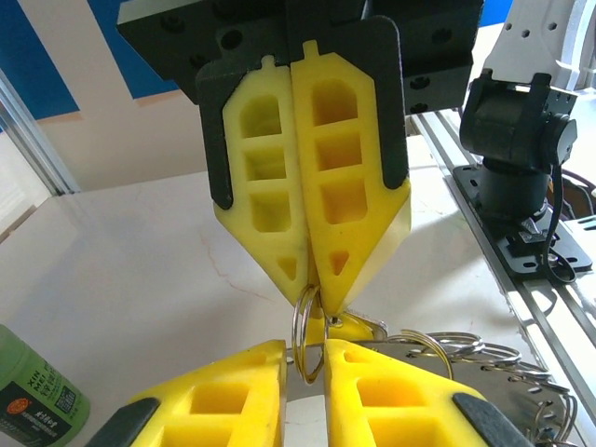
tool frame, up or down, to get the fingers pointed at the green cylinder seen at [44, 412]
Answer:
down
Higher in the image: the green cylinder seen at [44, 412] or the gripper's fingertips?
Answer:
the gripper's fingertips
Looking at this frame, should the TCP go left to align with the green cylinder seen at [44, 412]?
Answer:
yes
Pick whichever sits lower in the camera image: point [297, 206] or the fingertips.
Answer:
the fingertips
